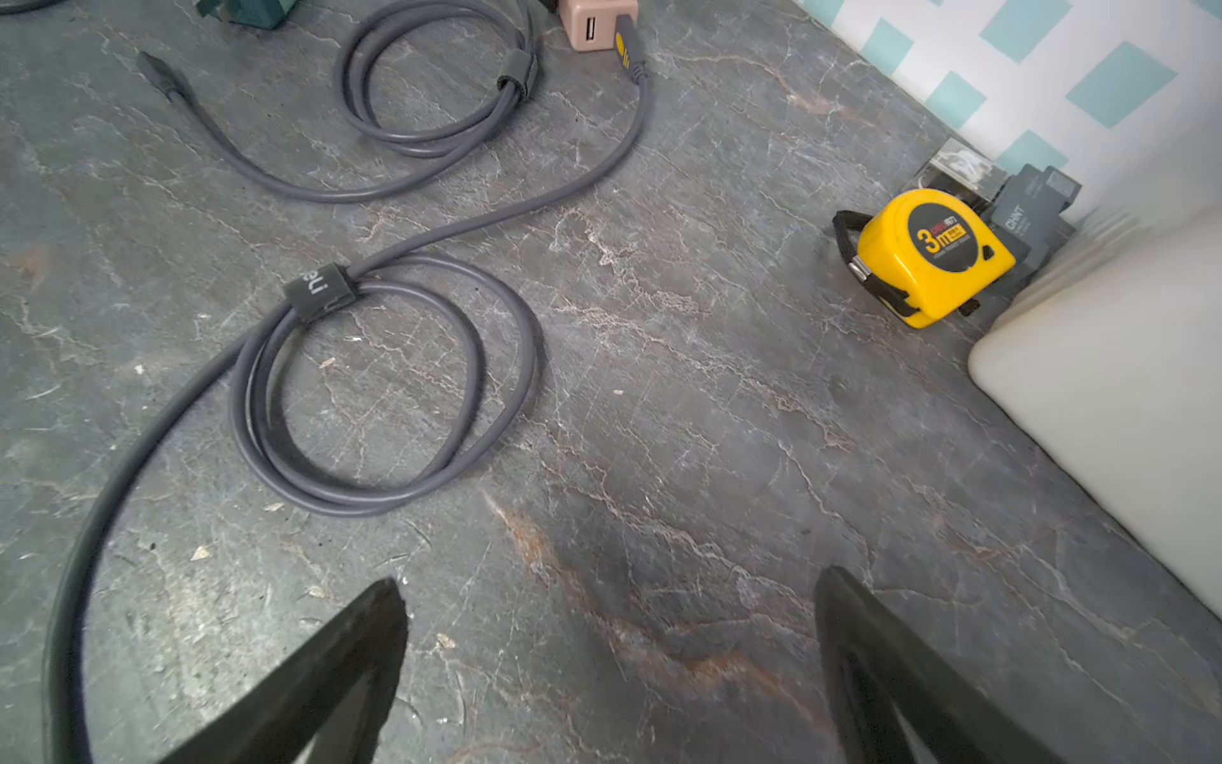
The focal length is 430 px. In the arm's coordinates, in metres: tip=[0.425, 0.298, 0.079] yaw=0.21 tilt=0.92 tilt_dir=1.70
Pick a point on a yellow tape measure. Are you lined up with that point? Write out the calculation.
Yellow tape measure: pixel (932, 255)
Going straight down, the gripper lands at: (584, 606)
Error right in the image ≈ 0.150 m
Error up in the image ≈ 0.133 m
Image right, in the arm's axes = (cos(yaw), sin(yaw)) = (cos(0.21), sin(0.21)) = (0.978, 0.208)
Image up, in the arm's axes = (-sin(yaw), cos(yaw)) = (-0.208, 0.978)
Move = error right × image right + error up × image up = 0.150 × (0.978, 0.208) + 0.133 × (-0.208, 0.978) = (0.119, 0.161) m
Goal = tip + move = (0.425, 0.298) + (0.119, 0.161) = (0.544, 0.459) m
Distance to move = √(0.119² + 0.161²) = 0.200 m
Lined up (within 0.02 m)? 0.200 ≥ 0.02, so no
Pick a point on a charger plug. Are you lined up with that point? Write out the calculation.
Charger plug: pixel (595, 27)
Going straight down, the gripper lands at: (584, 606)
Error right in the image ≈ -0.003 m
Error up in the image ≈ 0.290 m
Image right, in the arm's axes = (cos(yaw), sin(yaw)) = (cos(0.21), sin(0.21)) = (0.978, 0.208)
Image up, in the arm's axes = (-sin(yaw), cos(yaw)) = (-0.208, 0.978)
Move = error right × image right + error up × image up = -0.003 × (0.978, 0.208) + 0.290 × (-0.208, 0.978) = (-0.063, 0.283) m
Goal = tip + move = (0.425, 0.298) + (-0.063, 0.283) = (0.362, 0.581) m
Distance to move = √((-0.063)² + 0.283²) = 0.290 m
Lined up (within 0.02 m)? 0.290 ≥ 0.02, so no
